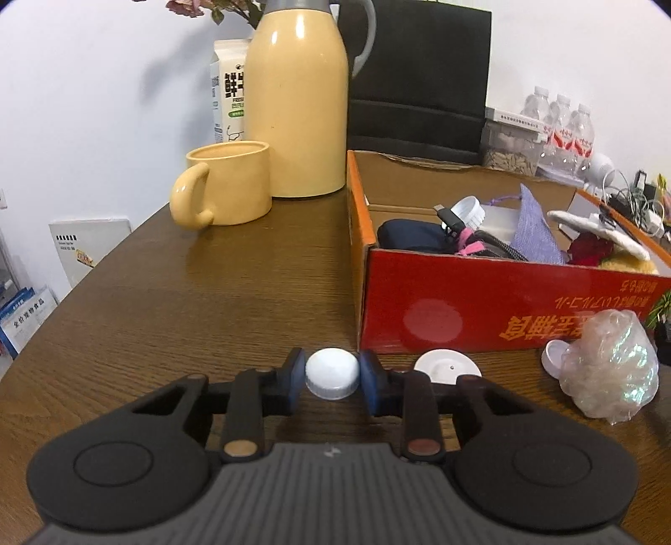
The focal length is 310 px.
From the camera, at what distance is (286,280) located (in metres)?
0.243

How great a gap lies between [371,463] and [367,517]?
14mm

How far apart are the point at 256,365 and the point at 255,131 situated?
0.294 meters

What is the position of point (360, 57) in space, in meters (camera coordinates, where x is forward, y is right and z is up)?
(0.326, 0.034, 0.283)

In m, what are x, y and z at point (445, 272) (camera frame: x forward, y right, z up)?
(0.141, 0.053, 0.003)

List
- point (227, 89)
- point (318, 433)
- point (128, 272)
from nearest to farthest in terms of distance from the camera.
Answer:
point (318, 433) < point (128, 272) < point (227, 89)

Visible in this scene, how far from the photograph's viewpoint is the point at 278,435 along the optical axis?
137mm

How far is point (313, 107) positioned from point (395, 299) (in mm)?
285

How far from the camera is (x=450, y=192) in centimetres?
34.5

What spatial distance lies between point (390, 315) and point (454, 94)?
0.443 metres

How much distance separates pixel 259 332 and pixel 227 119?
366 millimetres

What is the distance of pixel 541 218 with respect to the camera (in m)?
0.253

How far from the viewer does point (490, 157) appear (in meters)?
0.462

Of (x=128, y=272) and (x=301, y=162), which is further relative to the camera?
(x=301, y=162)

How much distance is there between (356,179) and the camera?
228mm

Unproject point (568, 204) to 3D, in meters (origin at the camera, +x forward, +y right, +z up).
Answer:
(0.343, 0.332, 0.106)

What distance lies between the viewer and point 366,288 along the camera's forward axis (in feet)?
0.491

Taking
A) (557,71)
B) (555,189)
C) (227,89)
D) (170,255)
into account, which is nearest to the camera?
(170,255)

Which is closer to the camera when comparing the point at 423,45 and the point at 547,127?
the point at 423,45

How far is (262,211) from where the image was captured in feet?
1.109

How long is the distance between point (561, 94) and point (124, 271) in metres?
0.829

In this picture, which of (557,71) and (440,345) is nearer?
(440,345)

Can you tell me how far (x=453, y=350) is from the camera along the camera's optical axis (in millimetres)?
177
